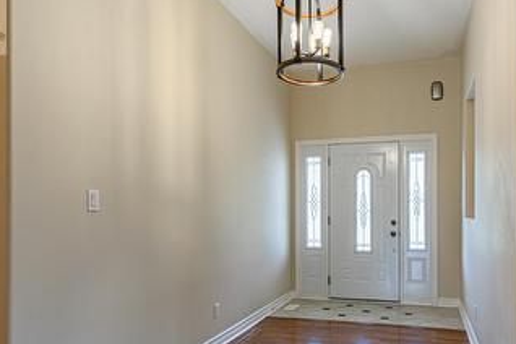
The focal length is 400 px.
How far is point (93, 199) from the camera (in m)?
2.271
